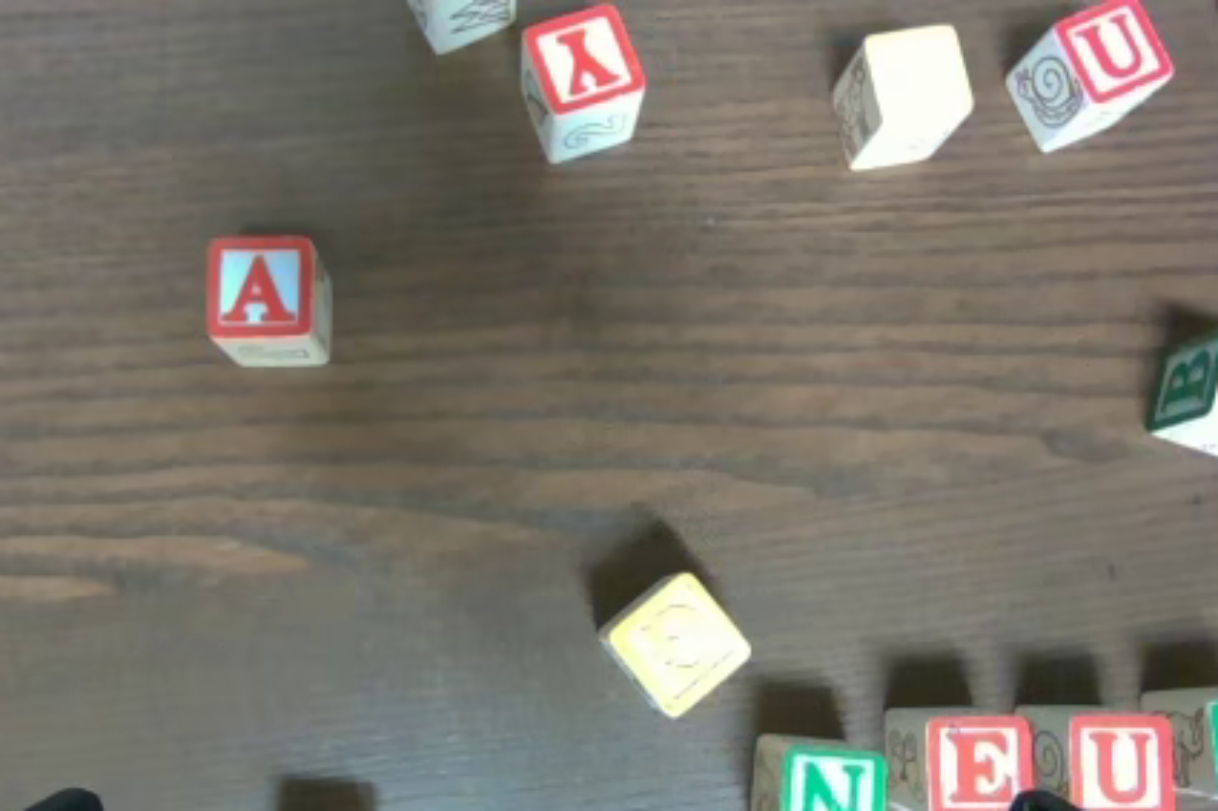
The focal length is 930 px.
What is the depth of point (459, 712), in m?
0.28
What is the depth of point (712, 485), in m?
0.30
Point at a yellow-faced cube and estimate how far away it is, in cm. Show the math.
Position in the image: (674, 643)
Endpoints: (641, 599), (713, 689)
Apparent size = √((713 − 641)² + (689 − 599)²) = 115 px
True size ≈ 3.2 cm
Depth = focal length × true size ÷ apparent size = 930 × 3.2 ÷ 115 = 25.9 cm
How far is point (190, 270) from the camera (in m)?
0.30
